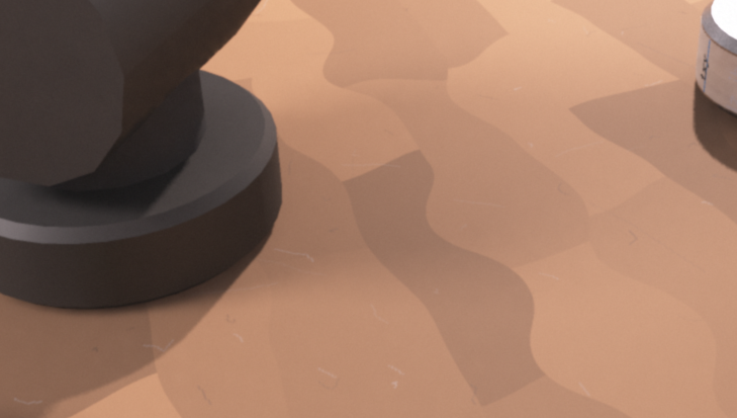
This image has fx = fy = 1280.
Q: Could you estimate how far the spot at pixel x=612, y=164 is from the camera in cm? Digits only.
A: 51.0
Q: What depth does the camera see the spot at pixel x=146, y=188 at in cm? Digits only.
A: 44.6
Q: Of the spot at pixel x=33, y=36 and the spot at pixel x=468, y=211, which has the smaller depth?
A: spot at pixel x=33, y=36
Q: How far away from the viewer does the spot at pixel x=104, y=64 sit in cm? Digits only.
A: 38.8
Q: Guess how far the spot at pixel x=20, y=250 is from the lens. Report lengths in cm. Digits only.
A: 43.3
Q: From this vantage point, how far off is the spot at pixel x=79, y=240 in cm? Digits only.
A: 42.7
